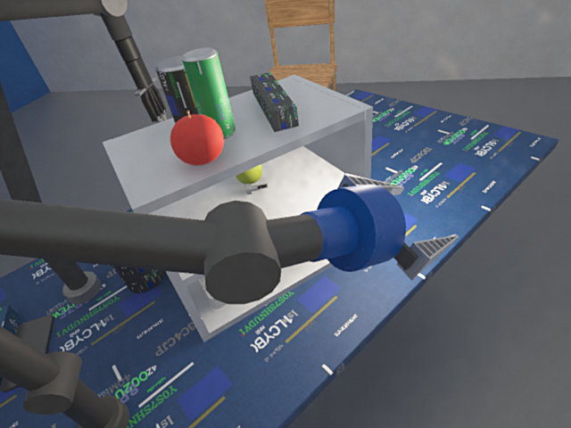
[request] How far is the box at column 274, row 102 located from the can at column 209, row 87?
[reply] 4.5 inches.
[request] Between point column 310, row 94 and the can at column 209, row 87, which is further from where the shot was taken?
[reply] Point column 310, row 94.
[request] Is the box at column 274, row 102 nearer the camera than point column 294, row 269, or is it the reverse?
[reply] The box at column 274, row 102.
